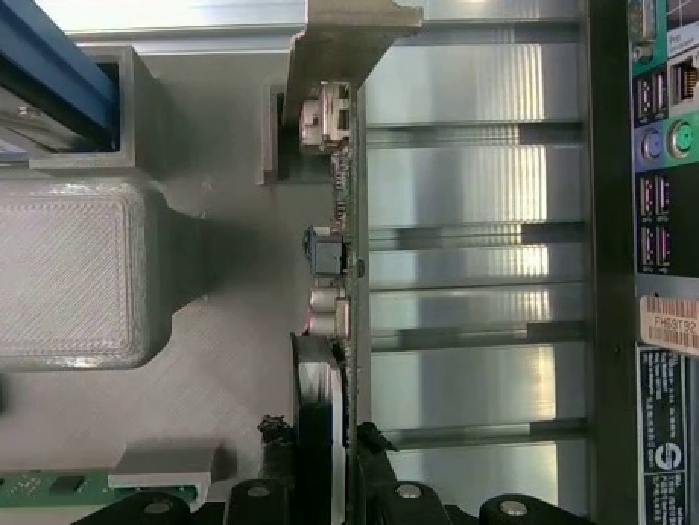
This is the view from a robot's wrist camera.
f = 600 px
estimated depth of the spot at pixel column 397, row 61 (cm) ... 23.6
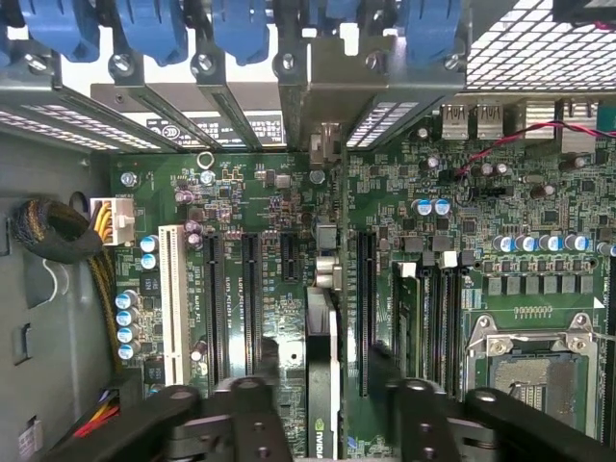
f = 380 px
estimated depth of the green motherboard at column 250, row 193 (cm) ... 20.4
